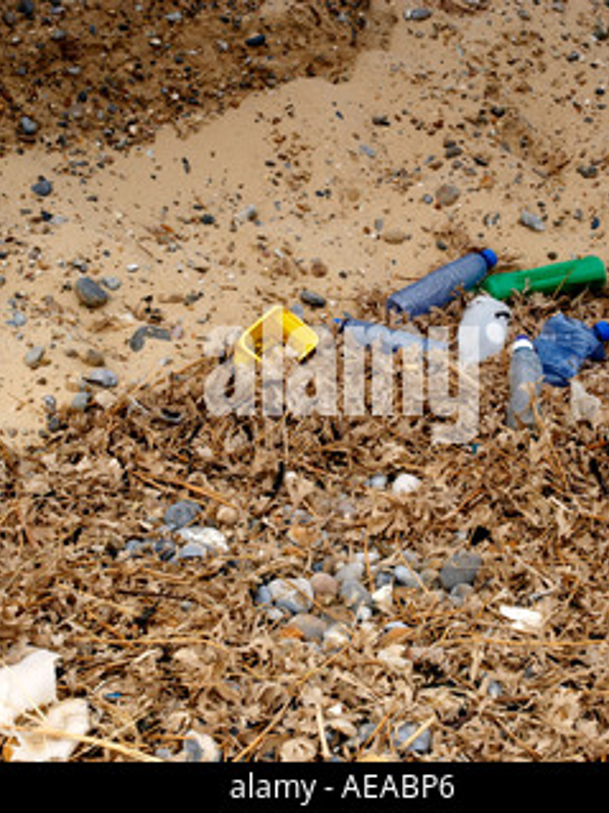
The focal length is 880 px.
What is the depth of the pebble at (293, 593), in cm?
223.0
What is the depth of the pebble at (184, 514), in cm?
244.6
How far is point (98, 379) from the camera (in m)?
2.73
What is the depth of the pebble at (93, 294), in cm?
294.1
